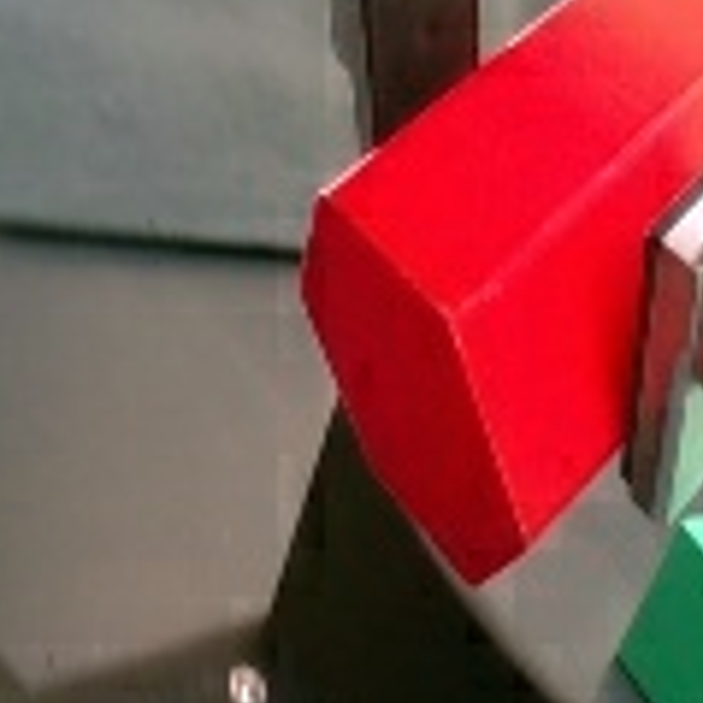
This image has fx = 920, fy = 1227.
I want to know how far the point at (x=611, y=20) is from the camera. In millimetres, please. Around 129 mm
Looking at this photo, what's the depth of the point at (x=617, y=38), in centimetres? Around 12.7 cm
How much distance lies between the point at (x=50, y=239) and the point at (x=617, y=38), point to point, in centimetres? Around 29.9 cm
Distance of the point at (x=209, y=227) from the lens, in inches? Around 16.8 in
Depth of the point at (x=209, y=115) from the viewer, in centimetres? Around 43.9 cm
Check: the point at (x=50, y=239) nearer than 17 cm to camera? No
